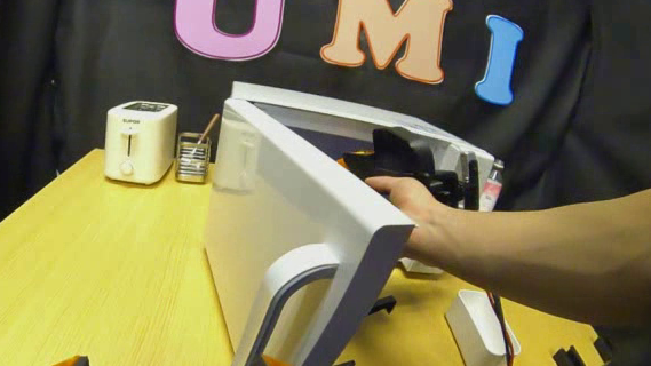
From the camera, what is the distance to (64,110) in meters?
0.726

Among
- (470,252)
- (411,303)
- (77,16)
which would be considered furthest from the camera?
(77,16)

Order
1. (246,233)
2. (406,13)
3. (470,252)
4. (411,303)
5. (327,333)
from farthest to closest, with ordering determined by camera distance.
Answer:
1. (406,13)
2. (411,303)
3. (246,233)
4. (470,252)
5. (327,333)

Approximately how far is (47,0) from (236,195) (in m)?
0.768

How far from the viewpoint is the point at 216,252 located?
415 mm

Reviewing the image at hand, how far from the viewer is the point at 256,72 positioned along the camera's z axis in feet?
2.836

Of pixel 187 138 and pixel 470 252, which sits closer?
pixel 470 252

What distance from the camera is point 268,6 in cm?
80.5

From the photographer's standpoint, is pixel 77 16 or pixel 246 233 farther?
pixel 77 16

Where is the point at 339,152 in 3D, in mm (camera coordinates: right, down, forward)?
(20, -45, 494)

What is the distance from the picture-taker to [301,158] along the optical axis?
26.2 cm

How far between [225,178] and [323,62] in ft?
1.943

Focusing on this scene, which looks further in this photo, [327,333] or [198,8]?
[198,8]

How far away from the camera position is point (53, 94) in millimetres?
701

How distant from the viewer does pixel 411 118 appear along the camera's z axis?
2.348 ft

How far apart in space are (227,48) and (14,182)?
2.094ft

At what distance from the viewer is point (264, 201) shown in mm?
301

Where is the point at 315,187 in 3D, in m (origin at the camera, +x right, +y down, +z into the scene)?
(-0.006, 0.003, 0.232)

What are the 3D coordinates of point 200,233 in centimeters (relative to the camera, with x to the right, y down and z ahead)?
(-19.1, 9.0, 53.5)

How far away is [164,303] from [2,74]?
0.650m

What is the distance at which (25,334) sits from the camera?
226 millimetres

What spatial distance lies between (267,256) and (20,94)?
0.727m

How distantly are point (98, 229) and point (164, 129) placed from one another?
0.975 feet
